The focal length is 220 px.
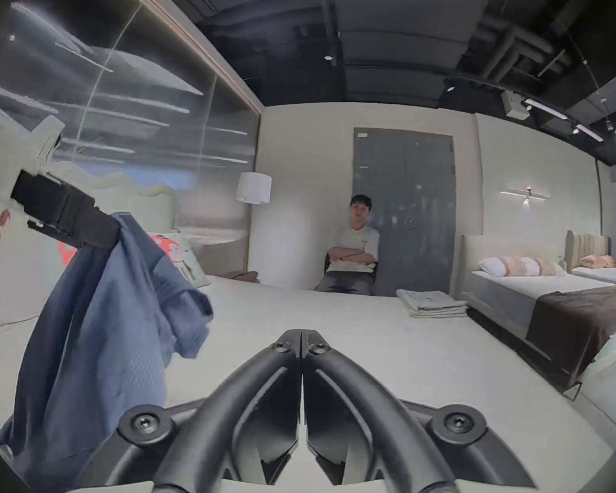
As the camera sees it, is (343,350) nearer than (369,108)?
Yes

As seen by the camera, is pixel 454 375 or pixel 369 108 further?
pixel 369 108

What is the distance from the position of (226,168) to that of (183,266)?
64.49 inches

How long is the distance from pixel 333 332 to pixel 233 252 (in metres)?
2.143

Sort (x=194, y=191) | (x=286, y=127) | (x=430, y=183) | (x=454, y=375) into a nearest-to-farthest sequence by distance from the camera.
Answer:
(x=454, y=375) → (x=194, y=191) → (x=430, y=183) → (x=286, y=127)

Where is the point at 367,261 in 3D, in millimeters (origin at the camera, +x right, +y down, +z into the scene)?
(482, 121, 1789)

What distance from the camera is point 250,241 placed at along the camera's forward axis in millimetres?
3012

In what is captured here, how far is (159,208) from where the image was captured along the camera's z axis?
1.375 m

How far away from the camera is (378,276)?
109.06 inches

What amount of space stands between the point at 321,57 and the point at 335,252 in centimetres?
317.3

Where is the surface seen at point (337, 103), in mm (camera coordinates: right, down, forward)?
(418, -2025, 2740)

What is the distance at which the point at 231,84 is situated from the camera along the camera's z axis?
209.9 centimetres

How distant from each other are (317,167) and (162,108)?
6.588 ft

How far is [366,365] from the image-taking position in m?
0.556

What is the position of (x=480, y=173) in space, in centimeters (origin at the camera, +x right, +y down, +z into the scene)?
(240.5, -98.3, 240.9)

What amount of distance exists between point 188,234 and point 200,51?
1810 millimetres

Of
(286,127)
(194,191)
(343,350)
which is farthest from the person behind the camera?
(286,127)

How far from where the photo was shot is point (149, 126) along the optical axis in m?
1.207

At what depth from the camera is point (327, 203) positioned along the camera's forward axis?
2.831 m

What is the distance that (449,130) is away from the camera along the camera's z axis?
2.460 m

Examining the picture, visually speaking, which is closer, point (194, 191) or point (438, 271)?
point (194, 191)

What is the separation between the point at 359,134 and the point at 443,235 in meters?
1.746

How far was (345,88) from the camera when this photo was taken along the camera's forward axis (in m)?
2.442
